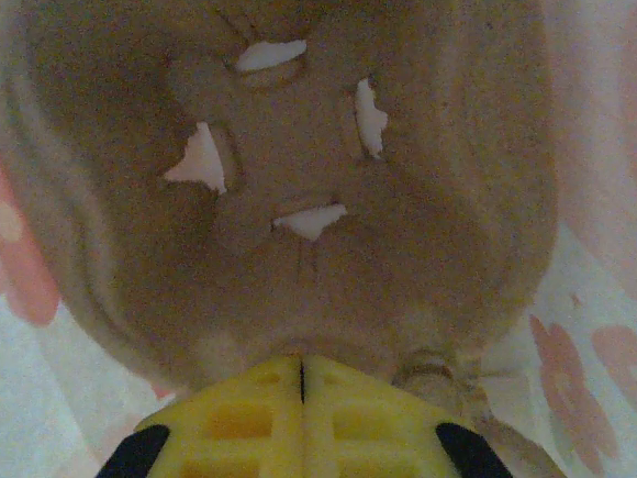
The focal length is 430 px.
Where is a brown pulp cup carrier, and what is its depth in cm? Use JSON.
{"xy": [278, 148], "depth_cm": 12.7}
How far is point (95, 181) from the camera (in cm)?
9.6
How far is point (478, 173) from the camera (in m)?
0.096
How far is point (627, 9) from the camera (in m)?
0.103
